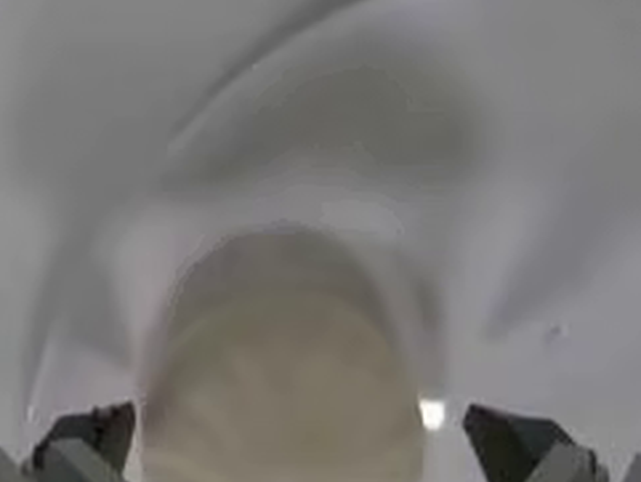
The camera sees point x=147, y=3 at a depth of 25.2 cm.
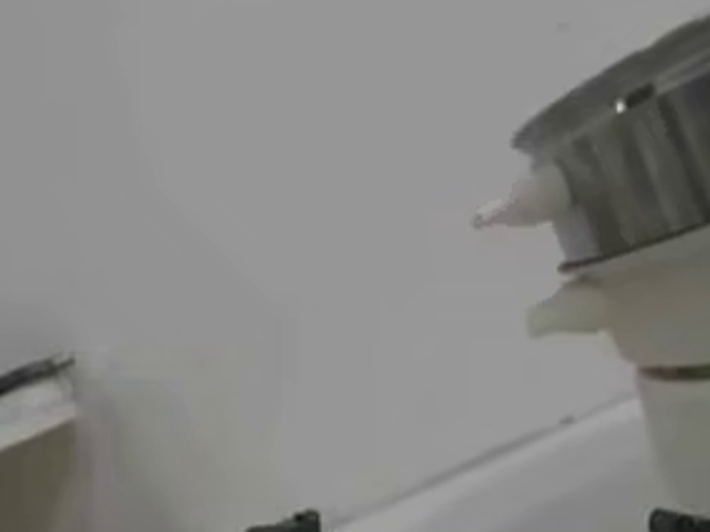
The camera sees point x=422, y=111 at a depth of 74.3 cm.
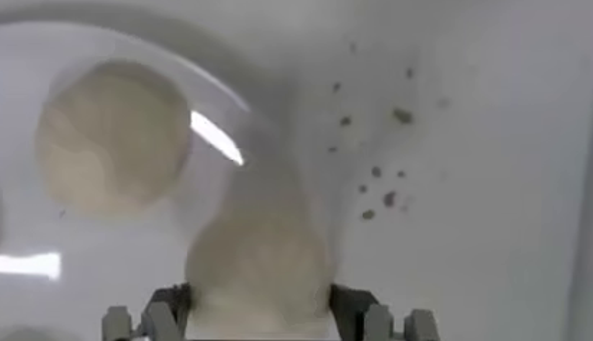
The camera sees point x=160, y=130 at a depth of 25.3 cm.
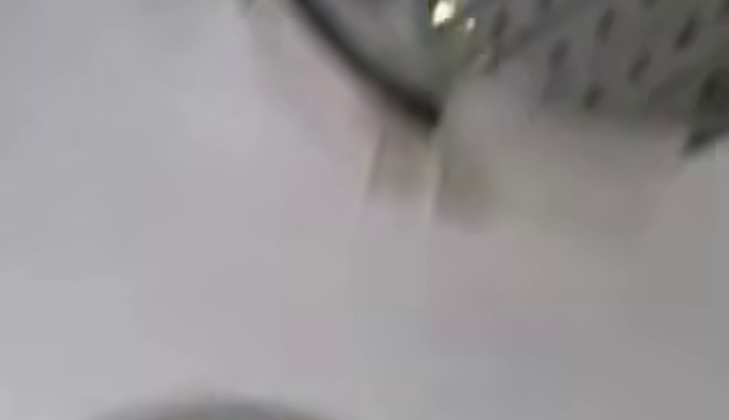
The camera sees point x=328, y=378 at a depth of 43.1 cm.
